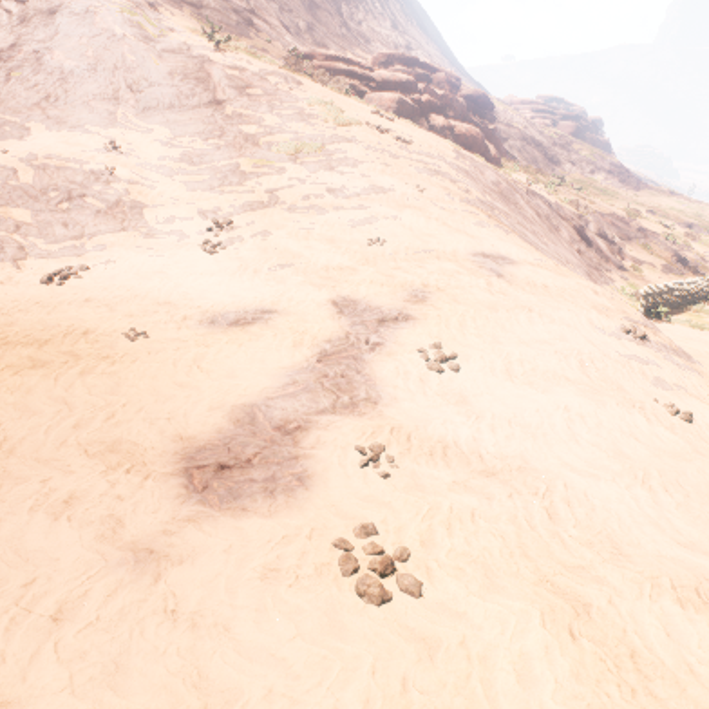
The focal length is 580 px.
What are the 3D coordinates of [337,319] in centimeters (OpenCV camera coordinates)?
(-26, -57, 939)

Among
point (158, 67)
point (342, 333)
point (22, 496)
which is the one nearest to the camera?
point (22, 496)

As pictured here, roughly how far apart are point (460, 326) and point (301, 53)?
24.3m

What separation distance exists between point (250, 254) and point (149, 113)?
8.48m

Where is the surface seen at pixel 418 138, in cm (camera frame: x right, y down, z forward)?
(216, -717, 1919)

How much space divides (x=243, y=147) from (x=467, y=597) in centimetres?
1433

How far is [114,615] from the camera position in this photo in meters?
4.01

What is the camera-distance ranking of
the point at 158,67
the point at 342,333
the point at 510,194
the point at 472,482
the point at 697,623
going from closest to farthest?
1. the point at 697,623
2. the point at 472,482
3. the point at 342,333
4. the point at 158,67
5. the point at 510,194

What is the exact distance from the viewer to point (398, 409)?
7.14 metres

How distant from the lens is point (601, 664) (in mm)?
3966

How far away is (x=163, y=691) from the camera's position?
3.50 metres

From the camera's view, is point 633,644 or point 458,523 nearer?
point 633,644

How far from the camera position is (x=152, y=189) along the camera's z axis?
1386 cm

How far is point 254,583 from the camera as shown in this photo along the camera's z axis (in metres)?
4.42

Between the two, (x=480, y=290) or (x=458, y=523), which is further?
(x=480, y=290)

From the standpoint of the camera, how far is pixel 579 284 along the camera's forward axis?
1244 centimetres

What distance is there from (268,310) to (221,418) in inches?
124

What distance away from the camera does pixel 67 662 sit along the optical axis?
3650mm

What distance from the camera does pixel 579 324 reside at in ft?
33.9

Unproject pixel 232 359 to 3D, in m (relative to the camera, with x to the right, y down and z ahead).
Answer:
(-1.68, 0.06, 8.11)

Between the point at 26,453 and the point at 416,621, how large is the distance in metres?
4.17

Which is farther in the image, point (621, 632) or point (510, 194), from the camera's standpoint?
point (510, 194)

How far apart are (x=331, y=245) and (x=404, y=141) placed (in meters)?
7.52
